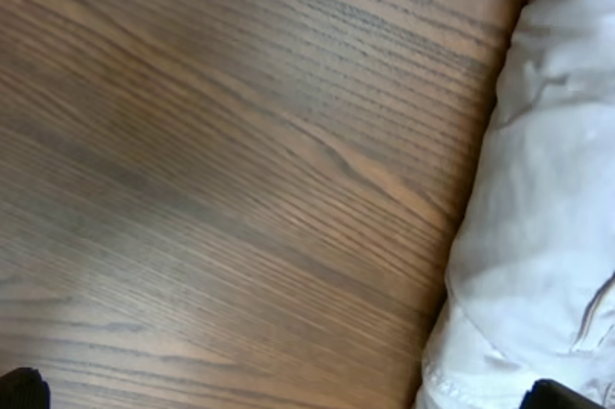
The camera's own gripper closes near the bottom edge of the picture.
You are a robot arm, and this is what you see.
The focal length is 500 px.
**Question:** I want to know the distance between the gripper fingertips and the cloth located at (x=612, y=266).
A) 38.7 centimeters B) 24.9 centimeters
**Answer:** B

